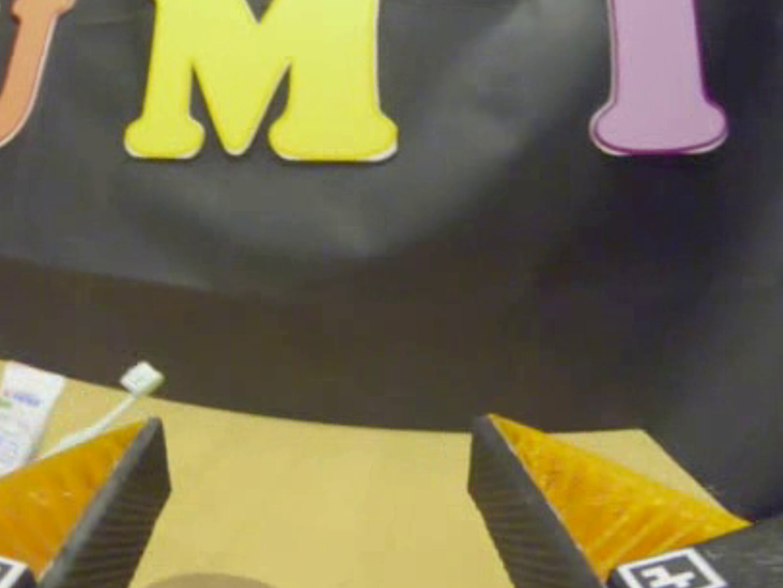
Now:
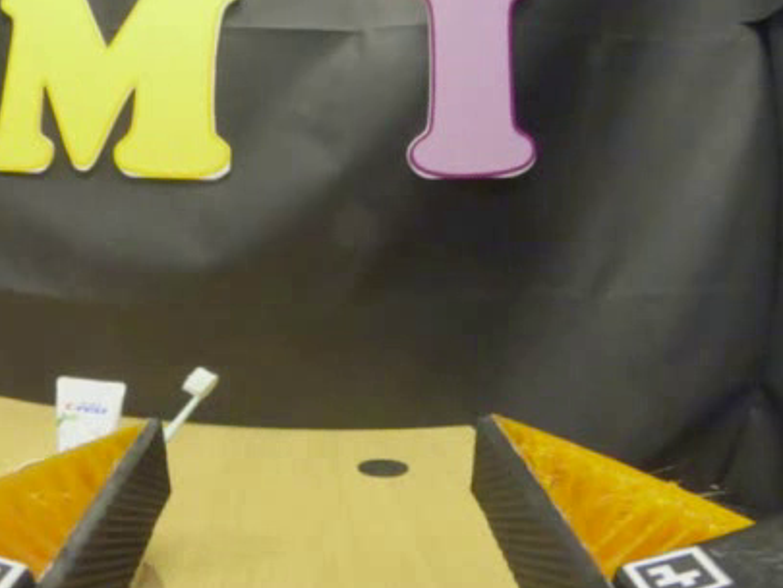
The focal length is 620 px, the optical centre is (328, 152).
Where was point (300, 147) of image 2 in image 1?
[473, 124]
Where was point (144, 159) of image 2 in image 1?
[302, 141]
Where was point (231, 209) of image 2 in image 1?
[398, 193]
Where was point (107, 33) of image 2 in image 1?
[257, 9]
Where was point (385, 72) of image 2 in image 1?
[563, 39]
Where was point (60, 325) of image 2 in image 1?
[216, 321]
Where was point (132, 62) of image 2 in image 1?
[285, 38]
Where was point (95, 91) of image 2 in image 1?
[247, 70]
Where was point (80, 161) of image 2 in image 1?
[232, 145]
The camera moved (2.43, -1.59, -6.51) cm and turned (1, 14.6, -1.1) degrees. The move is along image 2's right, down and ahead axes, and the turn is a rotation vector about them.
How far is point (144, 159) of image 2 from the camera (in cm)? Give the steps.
Match in image 1: (302, 141)
Lens distortion: small
Without the rotation = (302, 141) rotated by (-1, -14.6, 1.1) degrees = (139, 150)
Parallax in y = 150 - 159 = -9 px, too small to triangulate
Depth: about 80.8 cm
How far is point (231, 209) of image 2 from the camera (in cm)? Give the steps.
Match in image 1: (398, 193)
Lens distortion: too large to triangulate
Depth: about 78.5 cm
